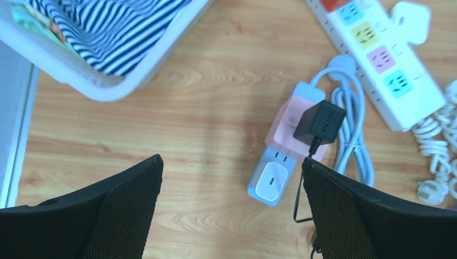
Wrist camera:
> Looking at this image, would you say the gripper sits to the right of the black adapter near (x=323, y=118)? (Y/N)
N
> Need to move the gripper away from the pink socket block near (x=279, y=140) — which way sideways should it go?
Left
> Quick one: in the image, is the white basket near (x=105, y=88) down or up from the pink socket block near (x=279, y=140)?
Up
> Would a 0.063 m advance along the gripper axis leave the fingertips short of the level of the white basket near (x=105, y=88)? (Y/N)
Y
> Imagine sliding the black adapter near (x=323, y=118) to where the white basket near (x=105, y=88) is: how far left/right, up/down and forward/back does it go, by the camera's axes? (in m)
0.213 m to the left, then 0.032 m up, then 0.028 m forward
